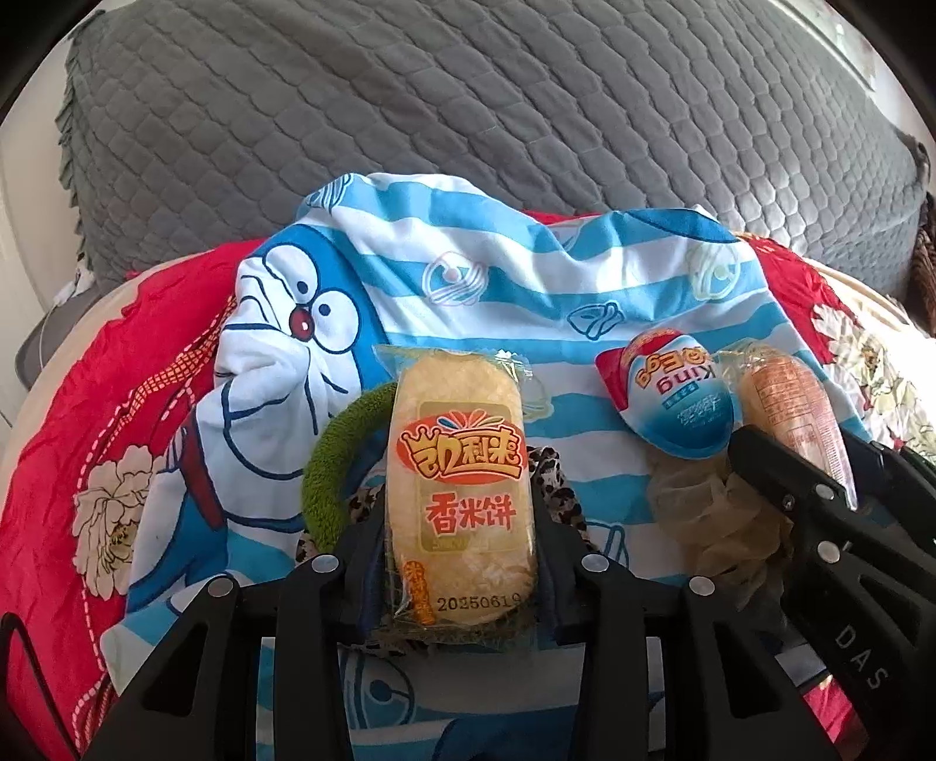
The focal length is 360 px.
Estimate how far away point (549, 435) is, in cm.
15.9
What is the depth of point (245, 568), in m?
0.11
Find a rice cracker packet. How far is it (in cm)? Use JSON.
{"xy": [462, 469], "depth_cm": 10.2}
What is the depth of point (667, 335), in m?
0.14
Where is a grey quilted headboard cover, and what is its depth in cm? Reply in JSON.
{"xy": [468, 106], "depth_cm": 30.6}
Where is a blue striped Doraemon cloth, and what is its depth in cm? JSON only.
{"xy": [468, 286], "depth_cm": 18.6}
